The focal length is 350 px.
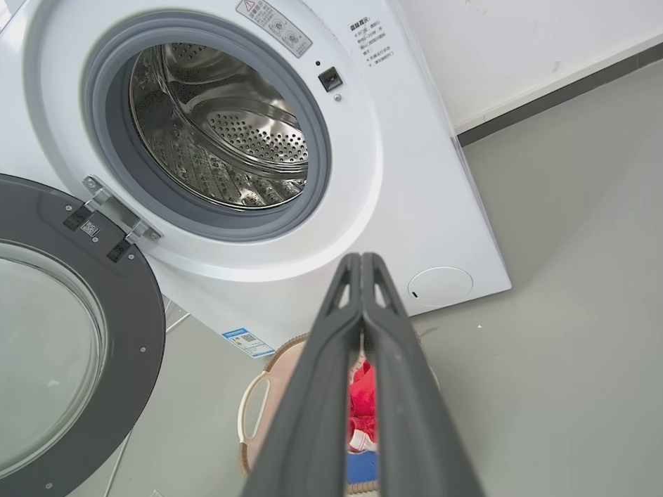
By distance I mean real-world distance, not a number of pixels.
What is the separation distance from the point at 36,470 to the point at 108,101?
52.0 centimetres

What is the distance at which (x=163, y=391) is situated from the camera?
105.1 centimetres

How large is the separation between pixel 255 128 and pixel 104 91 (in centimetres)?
42.7

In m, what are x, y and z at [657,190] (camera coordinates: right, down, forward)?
(0.603, -0.107, 0.591)

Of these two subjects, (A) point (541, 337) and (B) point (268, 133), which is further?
(B) point (268, 133)

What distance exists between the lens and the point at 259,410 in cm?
84.6

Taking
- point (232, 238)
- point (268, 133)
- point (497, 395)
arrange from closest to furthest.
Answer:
1. point (497, 395)
2. point (232, 238)
3. point (268, 133)

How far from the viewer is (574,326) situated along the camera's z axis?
530 millimetres

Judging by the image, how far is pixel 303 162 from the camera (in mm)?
893

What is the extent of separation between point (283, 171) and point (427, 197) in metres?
0.519

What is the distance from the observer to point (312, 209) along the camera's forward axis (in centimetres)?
54.6

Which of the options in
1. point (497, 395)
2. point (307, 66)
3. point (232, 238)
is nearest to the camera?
point (307, 66)

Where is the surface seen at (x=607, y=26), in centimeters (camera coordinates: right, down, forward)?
(67.4, -54.6, 77.8)

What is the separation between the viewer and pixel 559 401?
1.559ft

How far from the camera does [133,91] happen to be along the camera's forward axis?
1.734 feet

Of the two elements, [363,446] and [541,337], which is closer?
[363,446]

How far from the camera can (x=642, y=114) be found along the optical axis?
0.723m

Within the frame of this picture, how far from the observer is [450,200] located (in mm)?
484

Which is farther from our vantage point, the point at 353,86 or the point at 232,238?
the point at 232,238

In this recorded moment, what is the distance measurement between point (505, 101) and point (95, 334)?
1.076m

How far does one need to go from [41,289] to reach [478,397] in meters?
0.663

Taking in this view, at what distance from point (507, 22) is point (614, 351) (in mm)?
783

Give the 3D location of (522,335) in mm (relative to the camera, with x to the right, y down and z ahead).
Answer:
(321, 148, 568)
